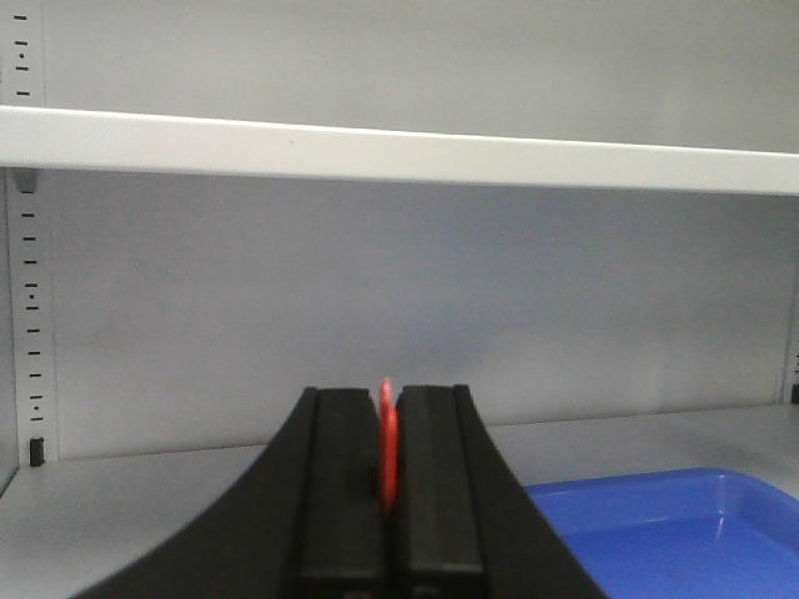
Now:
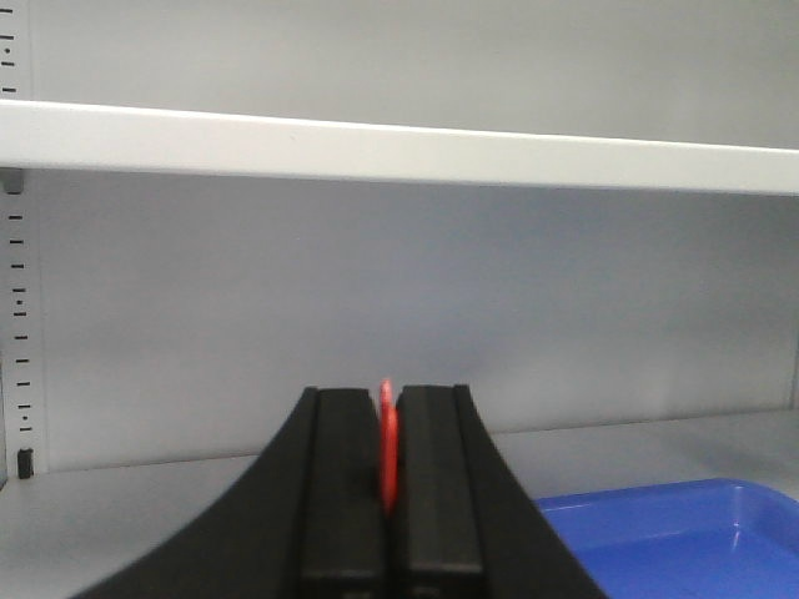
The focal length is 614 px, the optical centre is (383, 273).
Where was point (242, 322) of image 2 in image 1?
[246, 317]
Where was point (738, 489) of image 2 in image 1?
[722, 478]
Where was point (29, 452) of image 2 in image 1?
[40, 441]
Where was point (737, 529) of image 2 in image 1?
[721, 516]
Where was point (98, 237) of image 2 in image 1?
[107, 234]
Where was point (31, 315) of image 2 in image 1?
[43, 309]
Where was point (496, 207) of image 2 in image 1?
[491, 206]
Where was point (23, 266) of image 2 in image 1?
[35, 262]
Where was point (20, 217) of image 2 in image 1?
[32, 215]
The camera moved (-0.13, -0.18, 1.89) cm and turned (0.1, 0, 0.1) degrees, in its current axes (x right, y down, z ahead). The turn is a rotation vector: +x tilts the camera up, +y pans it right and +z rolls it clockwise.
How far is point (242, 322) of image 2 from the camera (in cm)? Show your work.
Match in image 1: (246, 317)
Lens distortion: small
Corrected for the turn = (246, 317) rotated by (-0.1, 0, -0.1) degrees = (246, 318)
Shift in x = 246 - 242 = 4 px, too small to triangulate
Estimated depth ≈ 56.0 cm
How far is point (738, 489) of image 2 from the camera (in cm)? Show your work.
Match in image 1: (722, 478)
Lens distortion: small
Corrected for the turn = (722, 478) rotated by (-0.1, 0, -0.1) degrees = (723, 479)
Shift in x = 723 - 738 = -15 px
Pixels from centre = 723 - 383 = 340 px
Depth = (focal length * move right - pixels from centre * move ahead) / shift = (614 * (-0.13) - 340 * 1.89) / (-15) = (-79.82 - 642.6) / (-15) = -722.42 / (-15) = 48.2 cm
